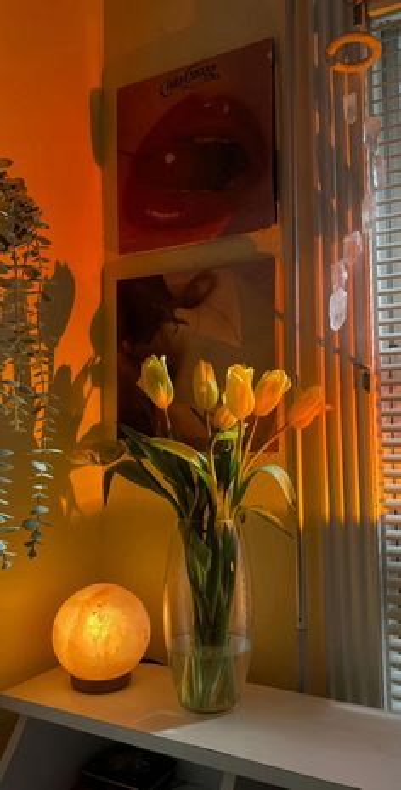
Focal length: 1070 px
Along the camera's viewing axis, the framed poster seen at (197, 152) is 1.9 meters out.
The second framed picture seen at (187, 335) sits 1.9 meters from the camera.
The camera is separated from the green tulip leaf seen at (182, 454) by 1.6 meters.
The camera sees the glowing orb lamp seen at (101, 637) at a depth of 1.7 meters.
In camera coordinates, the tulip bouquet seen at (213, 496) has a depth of 1.6 meters.
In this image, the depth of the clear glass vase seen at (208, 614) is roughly 1.6 meters.
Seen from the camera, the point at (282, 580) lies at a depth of 1.8 meters.
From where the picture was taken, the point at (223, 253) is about 1.8 meters away.
